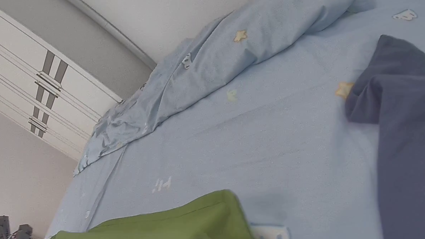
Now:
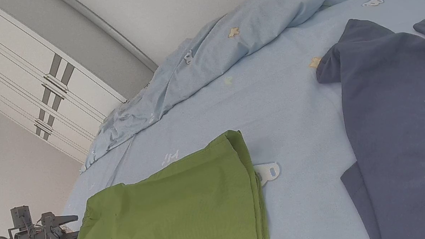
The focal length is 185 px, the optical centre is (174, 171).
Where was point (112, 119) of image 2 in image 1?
[106, 122]
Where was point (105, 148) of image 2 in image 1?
[97, 153]
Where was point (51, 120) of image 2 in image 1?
[46, 118]
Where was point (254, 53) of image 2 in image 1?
[264, 62]
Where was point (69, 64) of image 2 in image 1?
[62, 62]
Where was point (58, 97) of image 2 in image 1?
[52, 95]
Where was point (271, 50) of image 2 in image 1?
[284, 61]
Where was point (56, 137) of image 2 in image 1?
[51, 134]
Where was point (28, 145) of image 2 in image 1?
[22, 142]
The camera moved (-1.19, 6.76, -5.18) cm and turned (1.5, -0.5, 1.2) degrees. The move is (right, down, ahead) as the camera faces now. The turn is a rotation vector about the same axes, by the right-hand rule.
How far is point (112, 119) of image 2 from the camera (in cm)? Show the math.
In image 1: (106, 122)
Lens distortion: small
Without the rotation = (106, 122) rotated by (-1.5, 0.5, -1.2) degrees = (107, 129)
Disparity in y = 129 - 119 = 10 px
Pixels from centre = 129 - 171 = -42 px
Depth = (focal length * move down - pixels from centre * move ahead) / disparity = (185 * 6.76 - (-42) * (-5.18)) / 10 = (1250.6 - 217.56) / 10 = 1033.04 / 10 = 103.3 cm
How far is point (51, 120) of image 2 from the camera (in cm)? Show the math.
In image 1: (46, 118)
Lens distortion: too large to triangulate
Estimated depth ≈ 176.3 cm
